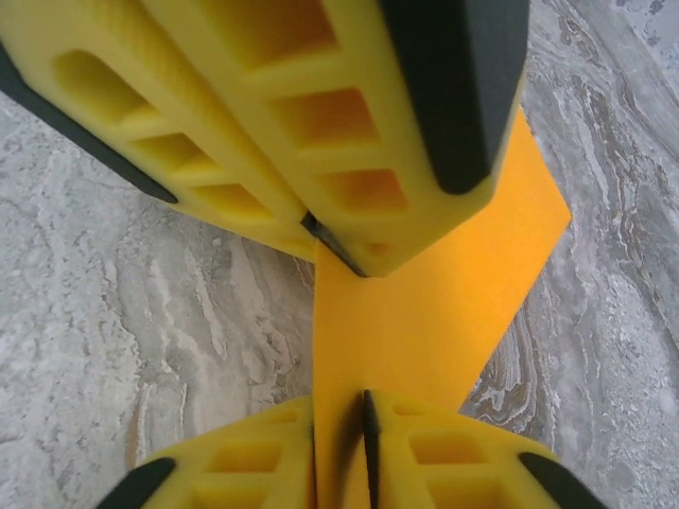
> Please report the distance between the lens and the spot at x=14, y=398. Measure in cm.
9.3 cm.
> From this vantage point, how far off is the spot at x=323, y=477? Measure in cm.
7.4 cm.
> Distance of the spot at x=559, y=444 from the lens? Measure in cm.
15.6 cm.
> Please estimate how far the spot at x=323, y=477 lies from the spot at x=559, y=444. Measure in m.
0.123 m.
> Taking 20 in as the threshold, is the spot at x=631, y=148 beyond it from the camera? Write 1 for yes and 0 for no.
0
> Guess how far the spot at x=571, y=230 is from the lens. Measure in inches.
8.5 in.
